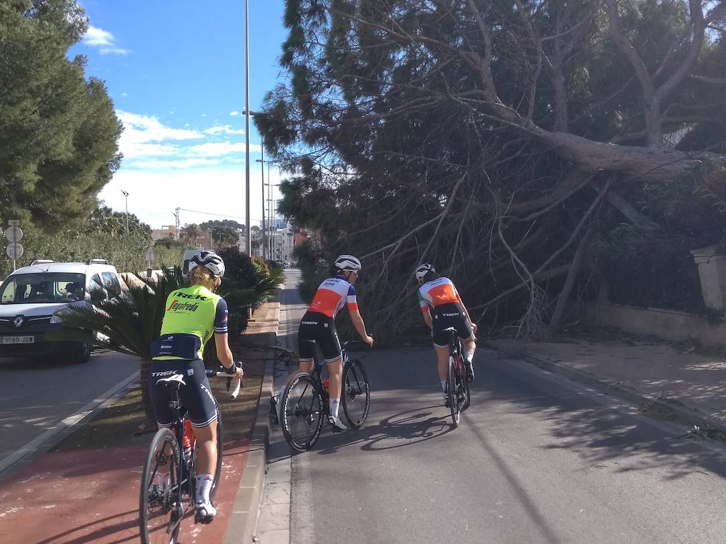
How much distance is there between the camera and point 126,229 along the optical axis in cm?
6758

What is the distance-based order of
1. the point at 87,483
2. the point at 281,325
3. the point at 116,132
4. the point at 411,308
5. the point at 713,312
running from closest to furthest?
the point at 87,483 < the point at 713,312 < the point at 411,308 < the point at 281,325 < the point at 116,132

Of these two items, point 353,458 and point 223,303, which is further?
point 353,458

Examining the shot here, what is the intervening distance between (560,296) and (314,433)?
10.1 m

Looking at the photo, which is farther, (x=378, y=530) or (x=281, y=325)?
(x=281, y=325)

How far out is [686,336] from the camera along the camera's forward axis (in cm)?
1329

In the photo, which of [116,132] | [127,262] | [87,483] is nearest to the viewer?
[87,483]

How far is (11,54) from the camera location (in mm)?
24729

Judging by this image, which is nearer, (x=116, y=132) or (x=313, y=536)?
(x=313, y=536)

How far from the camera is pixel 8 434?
808 cm

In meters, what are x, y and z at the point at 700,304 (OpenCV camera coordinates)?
(6.04, 0.59, 13.34)

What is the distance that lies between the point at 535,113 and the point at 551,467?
12.1 metres

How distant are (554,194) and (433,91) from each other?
11.8ft

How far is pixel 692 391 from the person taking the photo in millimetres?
9142

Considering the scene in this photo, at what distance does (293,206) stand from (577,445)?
11927mm

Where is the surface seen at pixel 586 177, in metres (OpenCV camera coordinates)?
(4.69, -1.98, 15.72)

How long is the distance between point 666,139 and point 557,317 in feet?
15.3

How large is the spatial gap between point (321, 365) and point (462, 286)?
9.08m

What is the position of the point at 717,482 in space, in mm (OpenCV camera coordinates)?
(2852, 1697, 5945)

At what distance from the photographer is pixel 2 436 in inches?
315

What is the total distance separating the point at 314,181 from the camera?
17.0 m

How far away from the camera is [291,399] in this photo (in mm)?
6789

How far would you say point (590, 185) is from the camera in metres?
16.7
